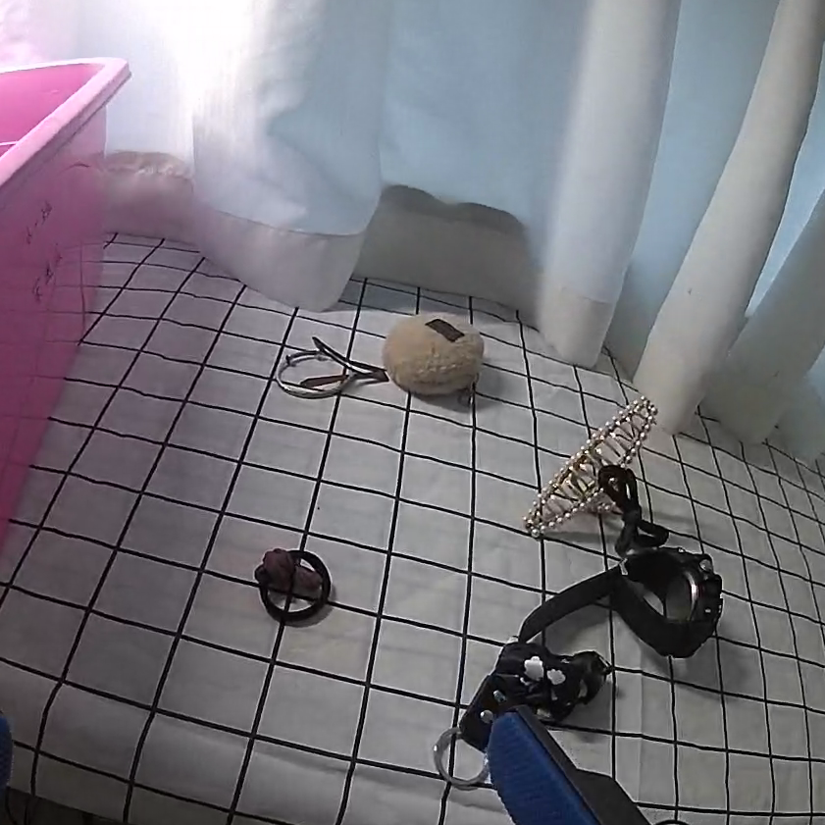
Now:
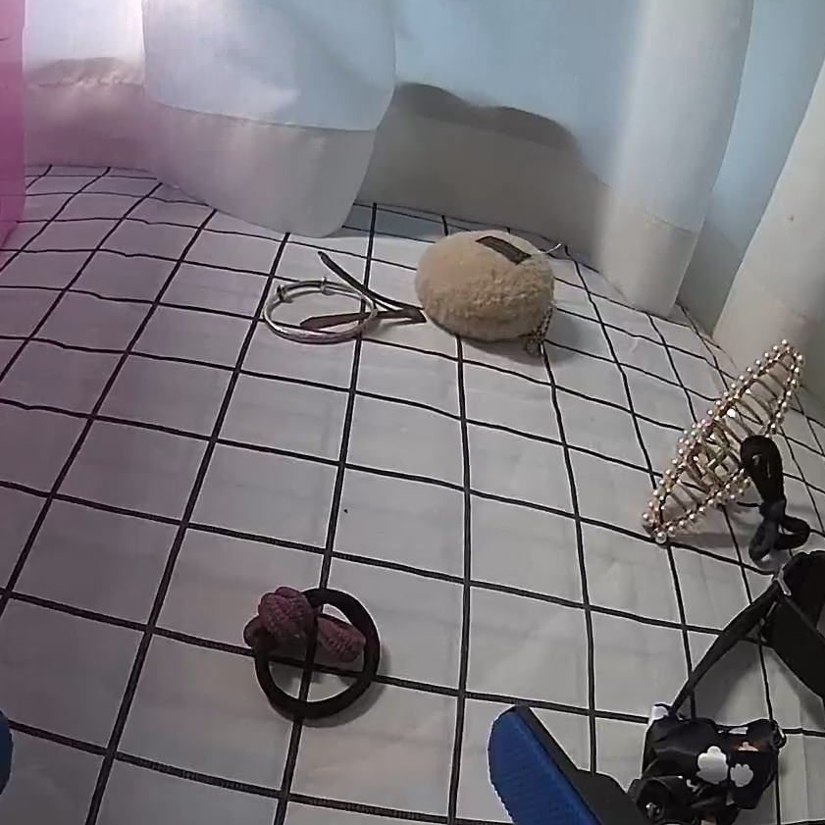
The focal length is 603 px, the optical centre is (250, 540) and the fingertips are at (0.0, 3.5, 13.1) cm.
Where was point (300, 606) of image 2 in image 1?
[286, 559]
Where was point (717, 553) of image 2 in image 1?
[583, 546]
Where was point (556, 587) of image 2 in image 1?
[450, 560]
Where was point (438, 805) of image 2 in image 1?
[361, 675]
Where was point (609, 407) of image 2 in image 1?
[517, 442]
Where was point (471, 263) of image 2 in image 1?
[419, 342]
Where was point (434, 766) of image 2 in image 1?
[359, 653]
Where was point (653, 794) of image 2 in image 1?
[498, 684]
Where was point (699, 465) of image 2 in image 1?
[571, 485]
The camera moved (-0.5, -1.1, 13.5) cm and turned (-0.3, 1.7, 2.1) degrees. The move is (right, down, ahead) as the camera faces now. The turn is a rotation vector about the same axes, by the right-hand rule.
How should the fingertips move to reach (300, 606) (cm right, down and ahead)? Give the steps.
In image 1: (286, 559)
Lens distortion: small
Corrected for the turn = (286, 559) rotated by (0.3, -1.7, -2.1) degrees = (269, 555)
Shift in y = 555 - 606 = -51 px
Pixels from centre = 555 - 540 = 15 px
Depth = (focal length × move down - pixels from centre × move ahead) / shift = (603 × (-1.1) - 15 × 13.5) / (-51) = (-663.3 - 202.5) / (-51) = -865.8 / (-51) = 17.0 cm
Right of the camera = (x - centre x) × depth / focal length = (300 - 250) × 17.0 / 603 = 1.4 cm
Down from the camera = (y - centre y) × depth / focal length = (606 - 540) × 17.0 / 603 = 1.9 cm
Offset = (right, down, depth) - fingertips = (1.4, 1.9, 17.0) - (0.0, 3.5, 13.1) = (1.4, -1.6, 3.9) cm
Between the fingers? no
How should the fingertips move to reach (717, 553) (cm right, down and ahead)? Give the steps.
In image 1: (583, 546)
Lens distortion: too large to triangulate
Depth by eye ≈ 20.3 cm
Right of the camera ≈ 20.2 cm
Down from the camera ≈ 0.6 cm
Offset = (right, down, depth) - fingertips = (20.2, 0.6, 20.3) - (0.0, 3.5, 13.1) = (20.2, -2.9, 7.2) cm
Between the fingers? no
